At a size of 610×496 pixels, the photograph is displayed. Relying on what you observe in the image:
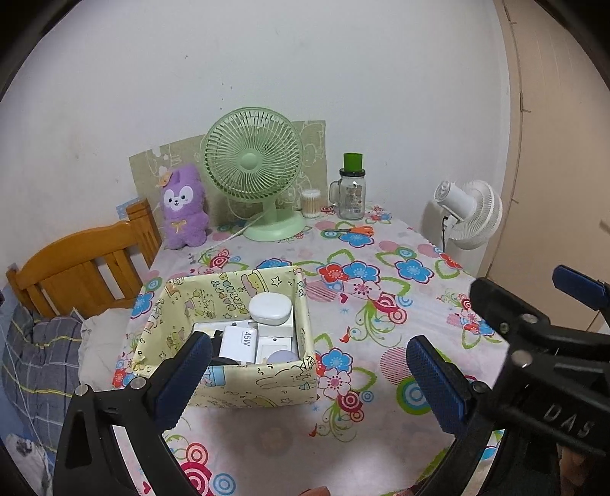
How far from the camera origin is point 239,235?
0.612 metres

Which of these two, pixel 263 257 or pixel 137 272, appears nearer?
pixel 263 257

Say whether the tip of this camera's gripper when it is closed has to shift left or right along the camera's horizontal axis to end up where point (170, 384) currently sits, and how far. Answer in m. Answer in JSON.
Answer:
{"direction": "left", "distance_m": 0.050}

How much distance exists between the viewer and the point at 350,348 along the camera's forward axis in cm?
30.9

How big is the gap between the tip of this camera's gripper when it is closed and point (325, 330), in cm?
21.9

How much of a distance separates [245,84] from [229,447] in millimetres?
757

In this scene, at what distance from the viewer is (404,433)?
0.653 feet

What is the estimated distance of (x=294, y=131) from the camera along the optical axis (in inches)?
16.29

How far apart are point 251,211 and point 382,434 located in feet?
2.155

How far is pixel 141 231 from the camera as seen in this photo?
562mm

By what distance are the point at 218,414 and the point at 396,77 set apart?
3.139 feet

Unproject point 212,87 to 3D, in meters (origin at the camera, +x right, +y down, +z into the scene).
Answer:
(-0.254, -0.481, 0.456)

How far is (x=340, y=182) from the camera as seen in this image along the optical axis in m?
0.606

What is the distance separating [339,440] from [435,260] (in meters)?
0.417

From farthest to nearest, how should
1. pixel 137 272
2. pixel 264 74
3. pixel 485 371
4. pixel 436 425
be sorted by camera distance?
pixel 137 272 > pixel 264 74 > pixel 485 371 > pixel 436 425

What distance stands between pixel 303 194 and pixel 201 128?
0.355 metres

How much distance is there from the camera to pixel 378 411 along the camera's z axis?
228 mm

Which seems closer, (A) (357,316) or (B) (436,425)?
(B) (436,425)

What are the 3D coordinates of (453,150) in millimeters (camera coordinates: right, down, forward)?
(609, -486, 750)

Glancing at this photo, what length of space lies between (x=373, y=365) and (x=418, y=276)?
0.736ft

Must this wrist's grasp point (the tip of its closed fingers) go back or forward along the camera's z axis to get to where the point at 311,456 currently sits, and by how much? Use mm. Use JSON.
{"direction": "forward", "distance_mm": 59}

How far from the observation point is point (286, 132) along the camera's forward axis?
1.346 ft

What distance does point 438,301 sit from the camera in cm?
36.5

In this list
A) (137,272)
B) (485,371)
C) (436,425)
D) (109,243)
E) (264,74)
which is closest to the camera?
(436,425)

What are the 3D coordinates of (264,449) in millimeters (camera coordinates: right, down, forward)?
(-47, 200, 197)

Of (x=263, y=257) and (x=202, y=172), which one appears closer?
(x=263, y=257)

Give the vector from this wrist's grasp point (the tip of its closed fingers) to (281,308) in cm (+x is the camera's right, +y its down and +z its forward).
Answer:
(-3.0, 1.5, 14.9)
